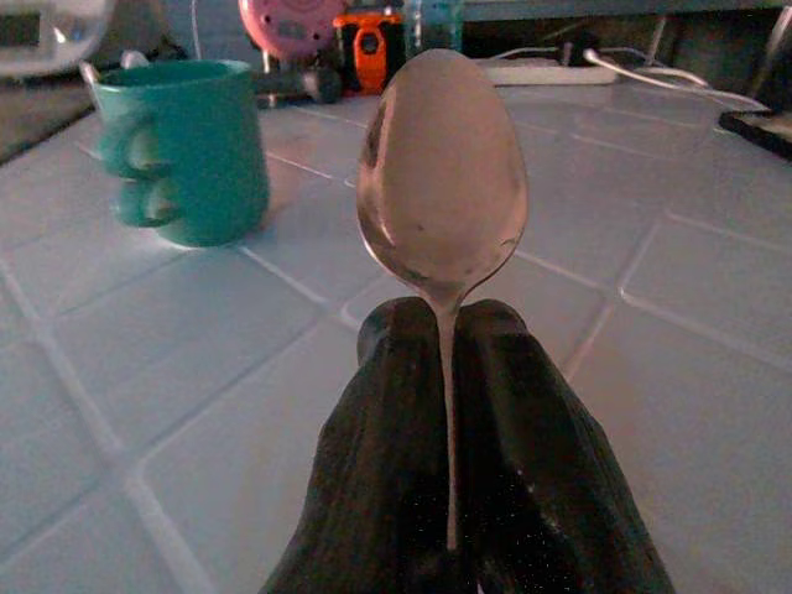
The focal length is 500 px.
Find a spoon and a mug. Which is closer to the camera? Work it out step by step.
Spoon: at (441, 178), depth: about 11.4 cm
Mug: at (180, 139), depth: about 23.3 cm
Depths: 11.4 < 23.3
Closer to the camera: spoon
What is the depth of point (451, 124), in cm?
11.8
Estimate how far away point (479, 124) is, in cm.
11.8
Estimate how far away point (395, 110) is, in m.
0.118
